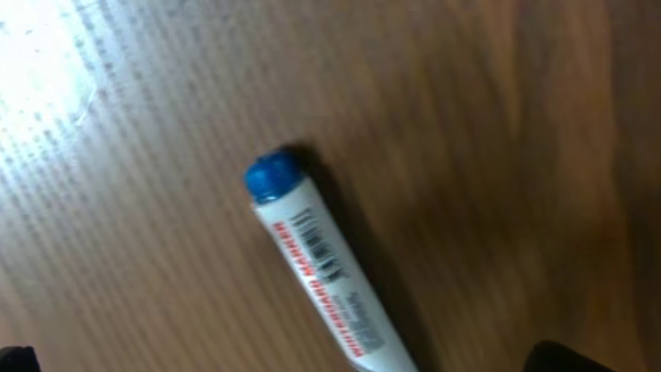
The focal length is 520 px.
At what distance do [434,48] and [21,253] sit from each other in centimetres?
13.4

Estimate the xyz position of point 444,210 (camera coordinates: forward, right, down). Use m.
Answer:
(0.141, 0.030, 0.007)

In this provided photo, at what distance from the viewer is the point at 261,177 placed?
12.5 cm

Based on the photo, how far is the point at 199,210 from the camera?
5.64 inches

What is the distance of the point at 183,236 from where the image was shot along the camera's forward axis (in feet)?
0.48

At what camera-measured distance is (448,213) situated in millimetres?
141

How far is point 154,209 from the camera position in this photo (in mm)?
143

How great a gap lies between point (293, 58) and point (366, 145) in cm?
2.9

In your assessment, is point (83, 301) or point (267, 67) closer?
point (267, 67)

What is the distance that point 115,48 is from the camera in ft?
0.42

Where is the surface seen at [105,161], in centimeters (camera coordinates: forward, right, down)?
(13.8, -6.3, -0.7)

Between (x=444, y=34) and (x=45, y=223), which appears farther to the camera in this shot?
(x=45, y=223)

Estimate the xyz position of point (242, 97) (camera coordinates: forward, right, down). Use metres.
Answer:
(0.131, -0.023, -0.023)

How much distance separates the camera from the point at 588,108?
131 mm

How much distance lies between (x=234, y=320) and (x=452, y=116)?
87 mm

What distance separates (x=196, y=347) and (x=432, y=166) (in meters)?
0.09

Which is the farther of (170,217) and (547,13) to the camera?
(170,217)

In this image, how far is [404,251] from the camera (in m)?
0.14

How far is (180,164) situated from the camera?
0.14 m

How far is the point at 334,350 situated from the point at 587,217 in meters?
0.08

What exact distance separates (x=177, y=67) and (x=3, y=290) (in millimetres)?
96
